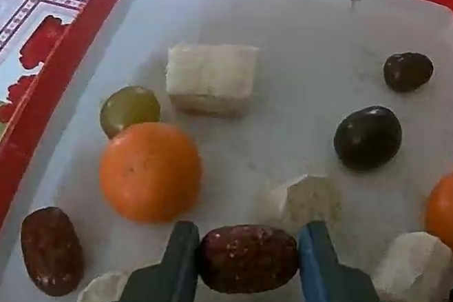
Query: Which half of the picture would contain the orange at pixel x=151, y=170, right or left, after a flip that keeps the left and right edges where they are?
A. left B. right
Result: A
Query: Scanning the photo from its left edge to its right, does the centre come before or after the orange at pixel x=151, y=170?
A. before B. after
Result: B
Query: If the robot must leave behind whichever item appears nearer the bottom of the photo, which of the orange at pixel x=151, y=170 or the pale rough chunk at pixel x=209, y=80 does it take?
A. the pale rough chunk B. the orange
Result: A
